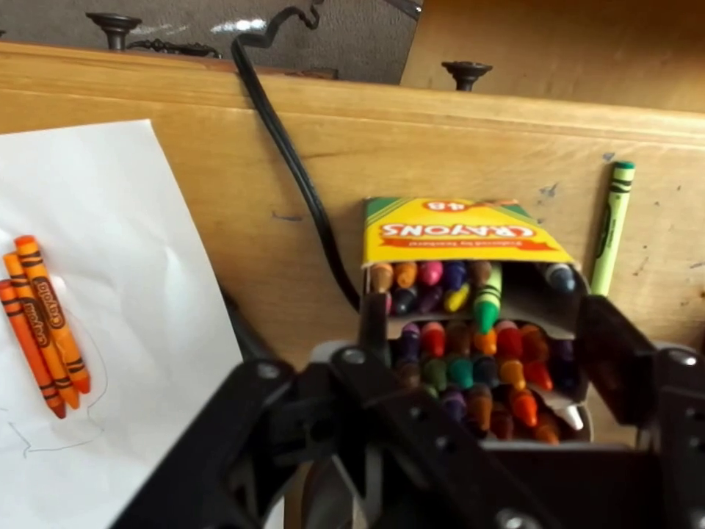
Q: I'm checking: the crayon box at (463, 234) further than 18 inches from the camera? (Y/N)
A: N
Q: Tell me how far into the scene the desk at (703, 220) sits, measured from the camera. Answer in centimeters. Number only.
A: 26.0
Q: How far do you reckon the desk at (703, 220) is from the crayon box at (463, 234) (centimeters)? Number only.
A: 14.3
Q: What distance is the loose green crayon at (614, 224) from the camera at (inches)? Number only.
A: 10.0
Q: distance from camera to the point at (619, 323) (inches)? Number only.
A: 5.4
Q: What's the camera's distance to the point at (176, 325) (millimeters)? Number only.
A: 271
